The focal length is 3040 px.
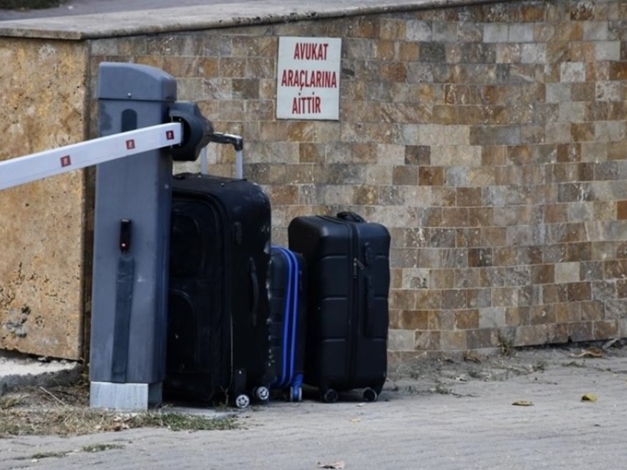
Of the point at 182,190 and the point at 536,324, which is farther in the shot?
the point at 536,324

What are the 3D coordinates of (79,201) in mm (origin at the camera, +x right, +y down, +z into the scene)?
(-1115, -159, 14430)

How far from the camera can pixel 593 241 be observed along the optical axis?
17.9 m

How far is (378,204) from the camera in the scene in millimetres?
16695

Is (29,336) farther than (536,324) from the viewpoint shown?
No

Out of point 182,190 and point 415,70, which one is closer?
point 182,190

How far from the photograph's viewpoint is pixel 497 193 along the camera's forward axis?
17.3 meters

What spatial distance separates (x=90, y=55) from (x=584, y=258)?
14.6 ft

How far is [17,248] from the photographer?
579 inches

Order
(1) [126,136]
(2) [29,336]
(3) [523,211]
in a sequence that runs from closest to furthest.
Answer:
(1) [126,136] → (2) [29,336] → (3) [523,211]

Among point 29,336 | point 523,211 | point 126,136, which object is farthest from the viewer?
point 523,211

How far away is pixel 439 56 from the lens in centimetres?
1687

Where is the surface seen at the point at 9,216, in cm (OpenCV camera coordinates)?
(-147, -9, 1471)

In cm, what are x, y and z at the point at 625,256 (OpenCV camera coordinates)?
(186, 13, 1817)

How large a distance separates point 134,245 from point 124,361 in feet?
1.72

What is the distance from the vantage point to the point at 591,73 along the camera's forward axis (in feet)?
58.3

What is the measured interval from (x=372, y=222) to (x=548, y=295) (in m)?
1.94

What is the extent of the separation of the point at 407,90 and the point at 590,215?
1755mm

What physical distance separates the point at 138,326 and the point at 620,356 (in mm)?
5266

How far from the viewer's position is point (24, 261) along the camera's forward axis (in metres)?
14.7

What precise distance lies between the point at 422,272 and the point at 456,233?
33cm

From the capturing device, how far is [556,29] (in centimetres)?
1754

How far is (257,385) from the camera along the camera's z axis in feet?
46.6
